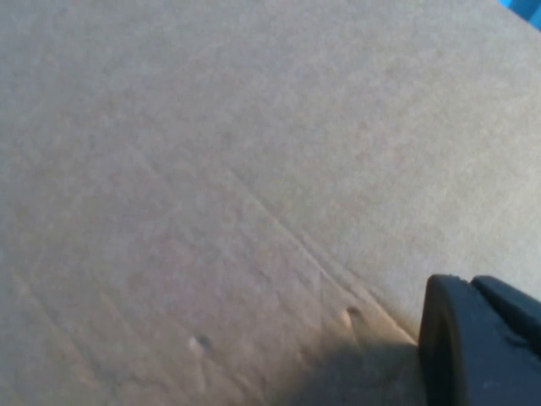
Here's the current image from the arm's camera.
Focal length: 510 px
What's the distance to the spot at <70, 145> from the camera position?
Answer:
0.114 m
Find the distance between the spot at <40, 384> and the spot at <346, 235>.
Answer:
0.067 m
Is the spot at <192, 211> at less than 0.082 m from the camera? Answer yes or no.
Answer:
no
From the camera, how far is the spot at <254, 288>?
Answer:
0.105 m
